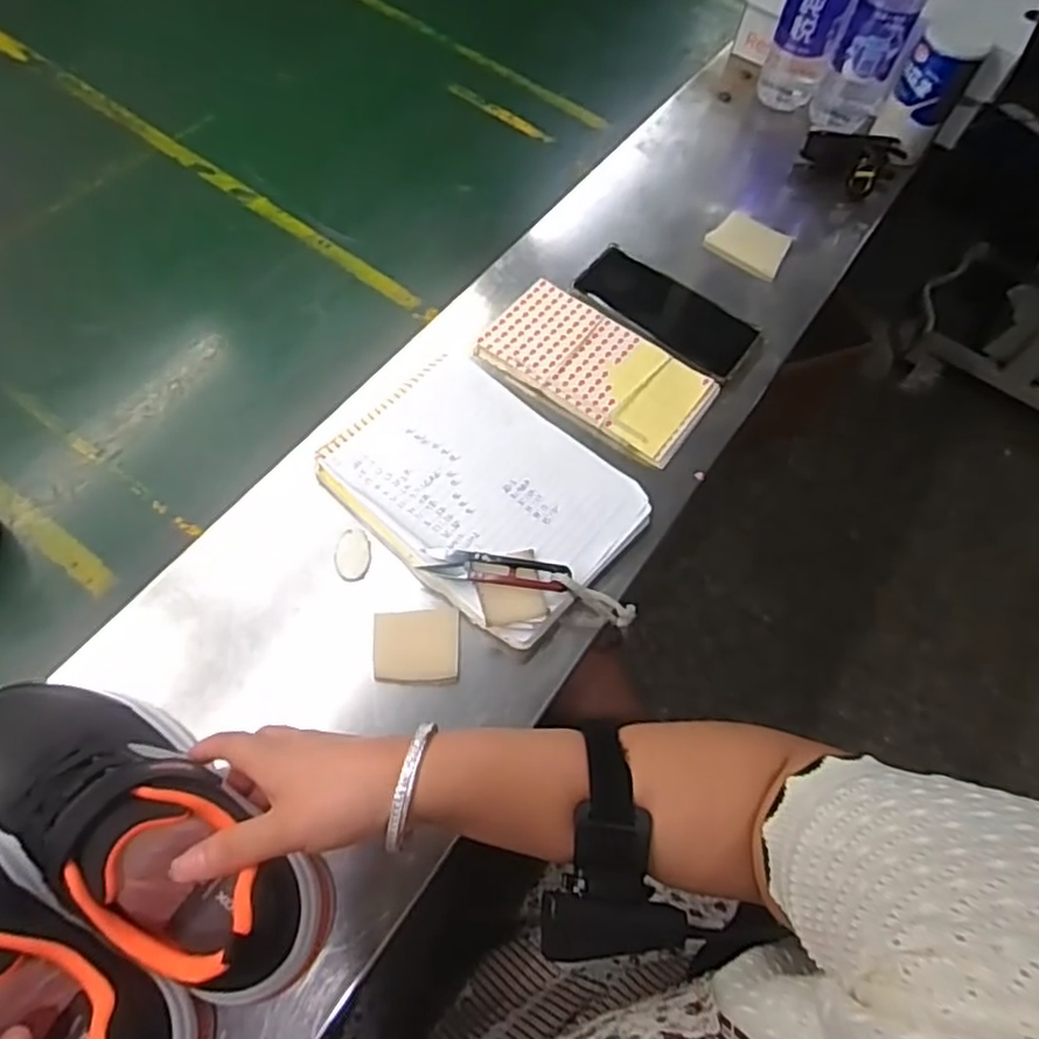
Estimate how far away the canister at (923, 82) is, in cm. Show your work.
Edges: (983, 27), (898, 163)
Actual span parallel to the image plane: about 16.4 cm
Apparent span = sqrt((983 - 898)^2 + (163 - 27)^2) = 160 px
Focal length: about 730 px
Distance from the camera = focal length * actual span / apparent span = 730 * 16.4 / 160 = 74.8 cm
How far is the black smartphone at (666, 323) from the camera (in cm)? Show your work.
Edges: (588, 265), (743, 359)
Actual span parallel to the image plane: about 16.1 cm
Apparent span = sqrt((743 - 588)^2 + (359 - 265)^2) = 181 px
Distance from the camera = focal length * actual span / apparent span = 730 * 16.1 / 181 = 64.9 cm
